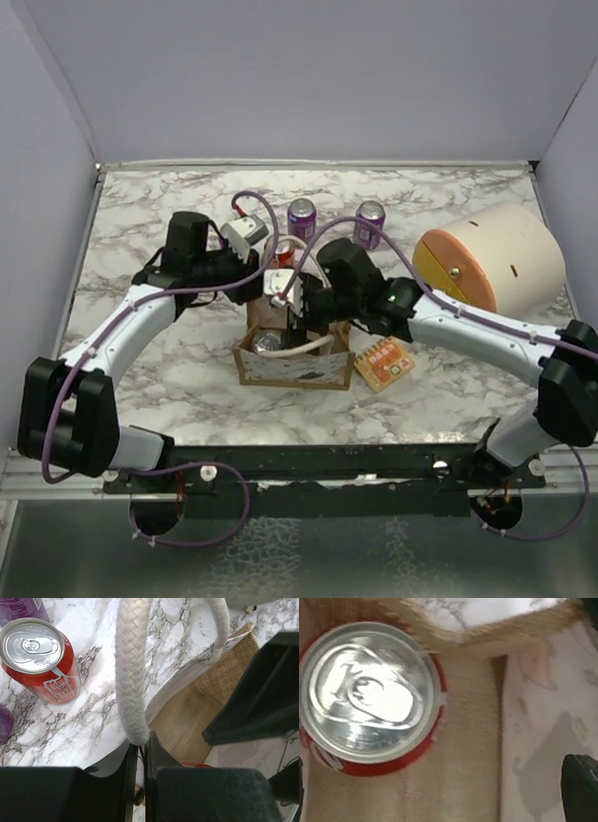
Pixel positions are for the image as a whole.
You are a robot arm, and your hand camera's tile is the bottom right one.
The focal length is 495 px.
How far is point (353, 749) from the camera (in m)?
0.18
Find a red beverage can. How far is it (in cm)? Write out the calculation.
Position in the image: (369, 699)
Opposite edges: (368, 622), (368, 774)
Span in pixels = 774 − 622 = 152 px
Real span ≈ 5.7 cm
Depth = focal length × real span / span in pixels = 495 × 5.7 / 152 = 18.6 cm
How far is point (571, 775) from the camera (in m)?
0.14
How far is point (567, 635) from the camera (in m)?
0.21
